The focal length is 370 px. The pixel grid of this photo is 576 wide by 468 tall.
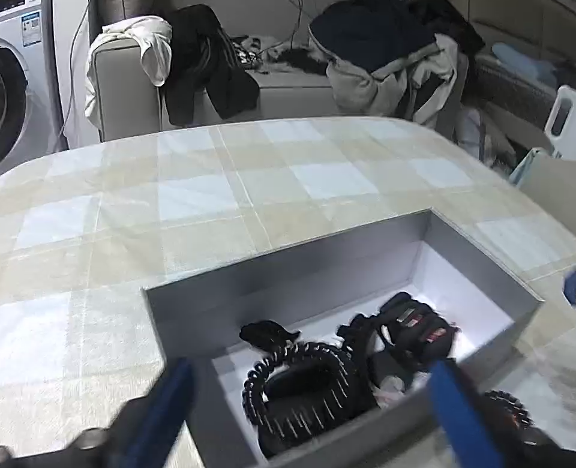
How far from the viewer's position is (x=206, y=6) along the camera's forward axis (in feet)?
3.787

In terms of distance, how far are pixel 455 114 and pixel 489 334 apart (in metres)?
1.447

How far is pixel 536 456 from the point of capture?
0.185 feet

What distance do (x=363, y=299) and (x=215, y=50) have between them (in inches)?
45.06

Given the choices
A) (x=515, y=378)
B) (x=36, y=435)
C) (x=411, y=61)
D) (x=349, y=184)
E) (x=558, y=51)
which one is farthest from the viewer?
(x=558, y=51)

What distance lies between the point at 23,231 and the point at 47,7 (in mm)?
1046

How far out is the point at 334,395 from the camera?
0.466 ft

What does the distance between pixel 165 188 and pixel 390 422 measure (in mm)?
307

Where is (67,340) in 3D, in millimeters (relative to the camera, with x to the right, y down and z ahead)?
(-144, 65, 200)

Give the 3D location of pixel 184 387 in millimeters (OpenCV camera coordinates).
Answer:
(-31, 44, 98)

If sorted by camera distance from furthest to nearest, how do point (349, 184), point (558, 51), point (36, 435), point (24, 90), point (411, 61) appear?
point (558, 51), point (411, 61), point (24, 90), point (349, 184), point (36, 435)

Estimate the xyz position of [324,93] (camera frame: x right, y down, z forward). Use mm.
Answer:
(114, -459, 1135)

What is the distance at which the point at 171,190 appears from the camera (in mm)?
353

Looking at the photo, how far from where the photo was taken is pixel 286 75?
1.176 meters

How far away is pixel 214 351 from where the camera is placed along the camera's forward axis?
20.2cm

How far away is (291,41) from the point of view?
53.18 inches

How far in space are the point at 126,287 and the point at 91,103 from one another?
95.7 centimetres

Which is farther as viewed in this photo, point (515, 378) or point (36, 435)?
point (515, 378)

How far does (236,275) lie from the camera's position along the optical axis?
0.589 ft

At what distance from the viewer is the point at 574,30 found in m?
1.978

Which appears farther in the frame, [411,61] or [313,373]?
[411,61]

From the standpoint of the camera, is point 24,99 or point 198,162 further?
point 24,99

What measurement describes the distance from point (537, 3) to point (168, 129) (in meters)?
2.592
